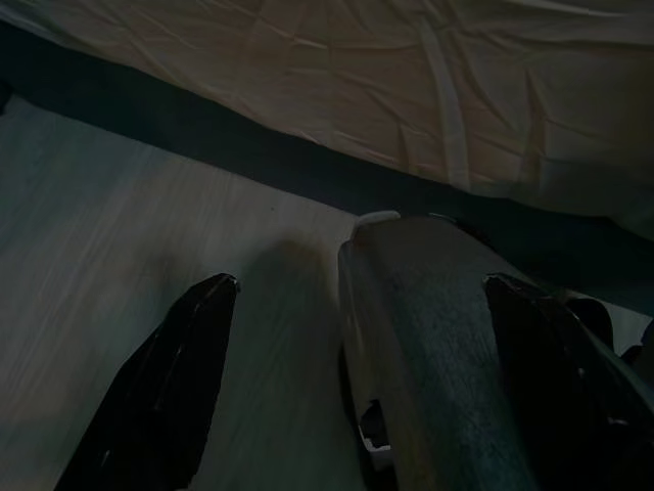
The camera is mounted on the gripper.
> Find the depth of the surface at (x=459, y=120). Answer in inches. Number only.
11.1
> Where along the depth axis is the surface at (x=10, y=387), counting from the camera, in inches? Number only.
20.0
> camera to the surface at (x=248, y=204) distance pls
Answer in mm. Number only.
582
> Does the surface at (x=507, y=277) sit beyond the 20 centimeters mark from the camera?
No.
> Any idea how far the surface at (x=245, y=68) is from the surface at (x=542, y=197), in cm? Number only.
24.6
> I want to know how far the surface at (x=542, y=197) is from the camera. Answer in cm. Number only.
32.0
